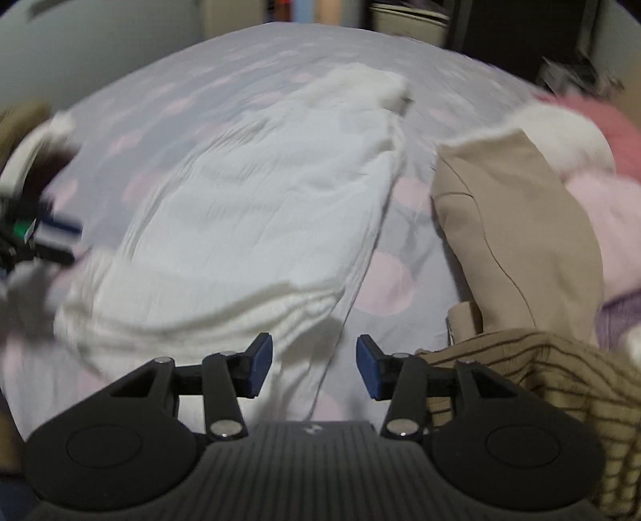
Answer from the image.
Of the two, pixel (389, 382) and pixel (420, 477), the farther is pixel (389, 382).
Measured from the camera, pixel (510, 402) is 6 centimeters away.
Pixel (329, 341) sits 24 centimeters from the camera.
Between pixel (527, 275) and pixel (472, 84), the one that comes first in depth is pixel (527, 275).
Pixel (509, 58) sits 131 centimeters from the camera.
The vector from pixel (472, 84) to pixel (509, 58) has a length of 134 centimeters.
